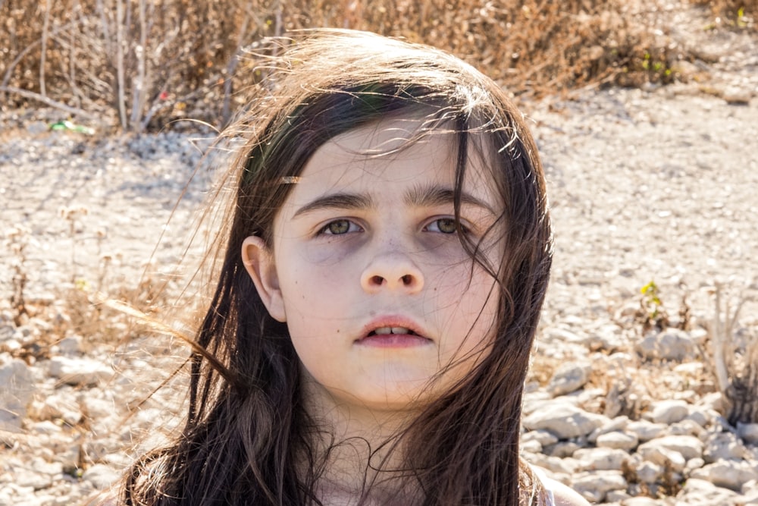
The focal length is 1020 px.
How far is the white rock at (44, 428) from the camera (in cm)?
315.0
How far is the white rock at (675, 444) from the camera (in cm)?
315.4
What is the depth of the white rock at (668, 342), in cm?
383.8
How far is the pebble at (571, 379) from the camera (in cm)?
357.4
